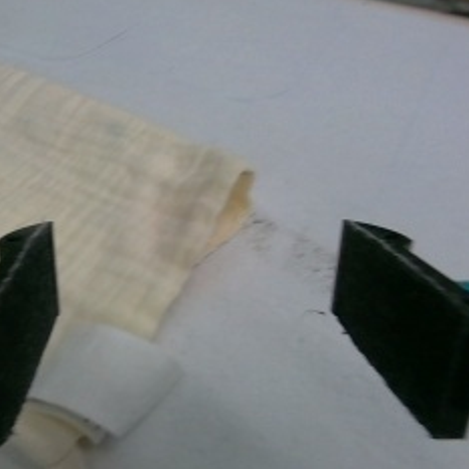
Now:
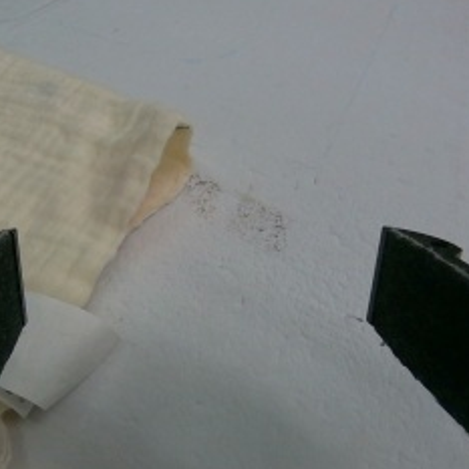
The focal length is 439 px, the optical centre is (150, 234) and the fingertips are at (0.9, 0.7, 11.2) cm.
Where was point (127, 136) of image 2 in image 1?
[192, 178]
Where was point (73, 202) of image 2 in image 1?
[140, 239]
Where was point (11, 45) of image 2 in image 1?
[73, 82]
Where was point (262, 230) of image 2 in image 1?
[317, 270]
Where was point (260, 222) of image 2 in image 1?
[315, 262]
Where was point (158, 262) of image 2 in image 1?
[217, 299]
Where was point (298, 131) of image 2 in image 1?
[351, 173]
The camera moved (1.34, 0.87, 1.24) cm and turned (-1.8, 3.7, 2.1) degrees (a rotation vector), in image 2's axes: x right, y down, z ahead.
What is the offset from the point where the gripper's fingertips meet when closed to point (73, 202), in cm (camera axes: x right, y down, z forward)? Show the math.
In image 1: (140, 239)
Lens distortion: small
Without the rotation = (140, 239) rotated by (1.8, -3.7, -2.1) degrees = (111, 226)
Shift in x = 111 − 73 = 38 px
Pixels from centre = 111 − 150 = -39 px
Depth = (focal length × move right − pixels from centre × move ahead) ÷ shift = (439 × 1.34 − (-39) × 1.24) ÷ 38 = (588.26 − (-48.36)) ÷ 38 = 636.62 ÷ 38 = 16.8 cm
Right of the camera = (x − centre x) × depth ÷ focal length = (73 − 150) × 16.8 ÷ 439 = -2.9 cm
Down from the camera = (y − centre y) × depth ÷ focal length = (202 − 234) × 16.8 ÷ 439 = -1.2 cm
Offset = (right, down, depth) − fingertips = (-2.9, -1.2, 16.8) − (0.9, 0.7, 11.2) = (-3.8, -1.9, 5.6) cm
Is that point where the fingertips would close? no
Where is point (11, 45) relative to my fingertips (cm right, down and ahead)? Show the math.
In image 1: (73, 82)
Lens distortion: small, but the point shifts too little to triangulate reliably
Estimated depth ≈ 25.8 cm
Right of the camera = (x − centre x) × depth ÷ focal length = (11 − 150) × 25.8 ÷ 439 = -8.2 cm
Down from the camera = (y − centre y) × depth ÷ focal length = (45 − 234) × 25.8 ÷ 439 = -11.1 cm
Offset = (right, down, depth) − fingertips = (-8.2, -11.1, 25.8) − (0.9, 0.7, 11.2) = (-9.1, -11.8, 14.6) cm
Is that point where the fingertips would close? no
